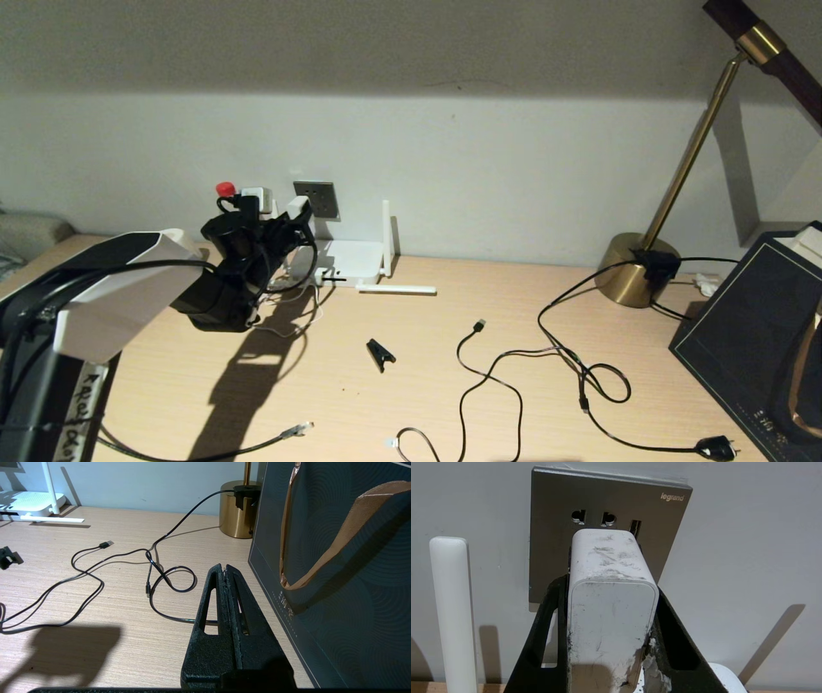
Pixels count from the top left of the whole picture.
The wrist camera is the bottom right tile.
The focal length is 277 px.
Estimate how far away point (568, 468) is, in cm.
14.6
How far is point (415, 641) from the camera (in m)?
0.23
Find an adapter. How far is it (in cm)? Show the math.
Position in the image: (611, 611)
Opposite edges: (567, 620), (652, 623)
Span in the image = sqrt((652 - 567)**2 + (623 - 620)**2) = 85 px
Physical span ~ 3.0 cm
Distance from the camera = focal length * physical span / span in the image = 277 * 3.0 / 85 = 9.8 cm
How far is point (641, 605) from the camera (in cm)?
9.3
